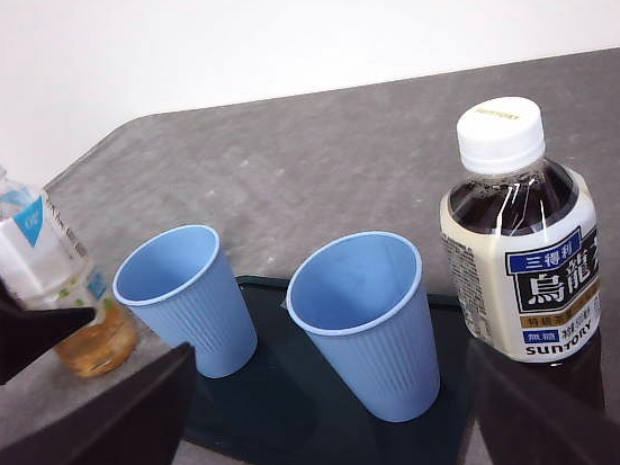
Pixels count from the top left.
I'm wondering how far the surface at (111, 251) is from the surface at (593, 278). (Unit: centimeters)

The distance separating the surface at (593, 278) and the surface at (111, 251) is roughly 56.6 cm.

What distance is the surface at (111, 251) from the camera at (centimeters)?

The depth of the surface at (111, 251) is 64.1 cm.

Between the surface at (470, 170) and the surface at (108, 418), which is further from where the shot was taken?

Of the surface at (108, 418) and the surface at (470, 170), the camera is farther from the surface at (470, 170).

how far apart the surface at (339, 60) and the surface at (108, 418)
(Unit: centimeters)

Straight-line distance, the surface at (339, 60) to the surface at (108, 418): 72.7 cm.

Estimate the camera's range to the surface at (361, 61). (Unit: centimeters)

The surface at (361, 61) lies at roughly 73.8 cm from the camera.

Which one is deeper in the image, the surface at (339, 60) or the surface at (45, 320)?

Between the surface at (45, 320) and the surface at (339, 60), the more distant from the lens is the surface at (339, 60).

